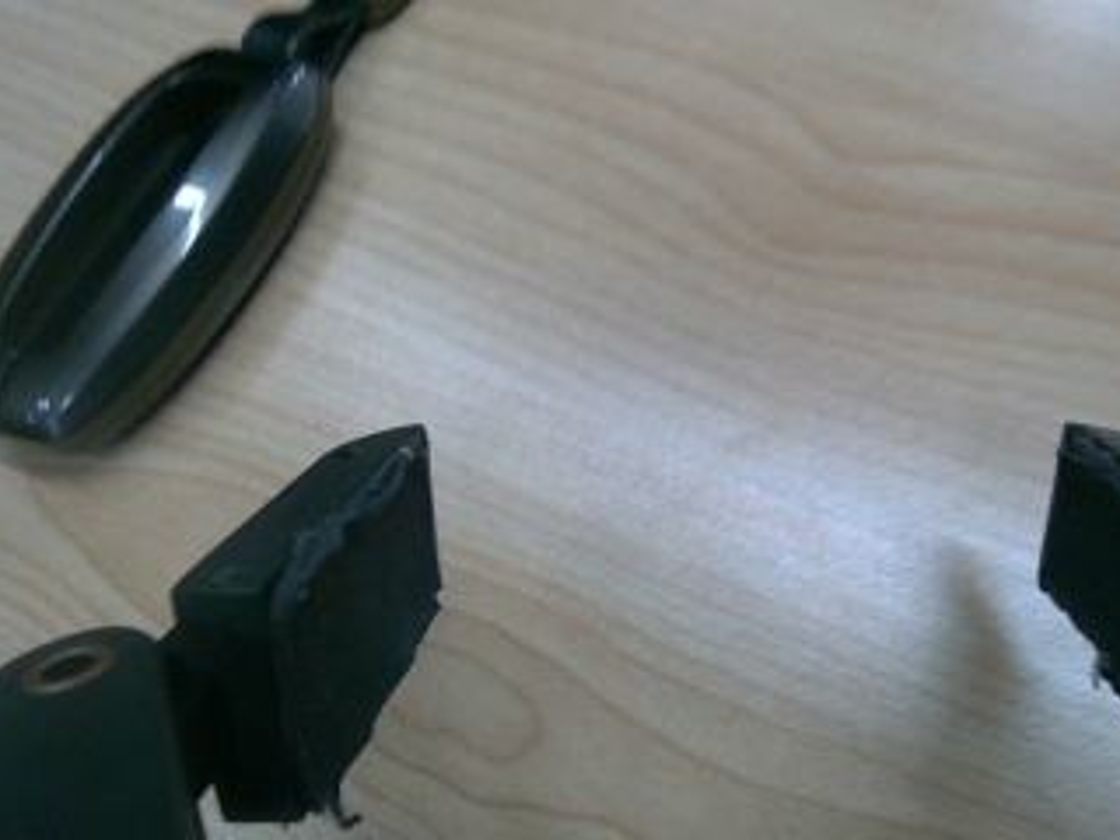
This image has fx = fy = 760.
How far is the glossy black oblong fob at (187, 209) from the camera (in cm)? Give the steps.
Physical size ≈ 3.8 cm
Edges: (96, 141), (264, 267)
Apparent size = sqrt((264 - 96)^2 + (267 - 141)^2) = 210 px
Depth = focal length * physical size / apparent size = 760 * 3.8 / 210 = 13.8 cm
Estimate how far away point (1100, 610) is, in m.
0.082
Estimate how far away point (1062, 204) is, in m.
0.144
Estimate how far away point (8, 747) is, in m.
0.051
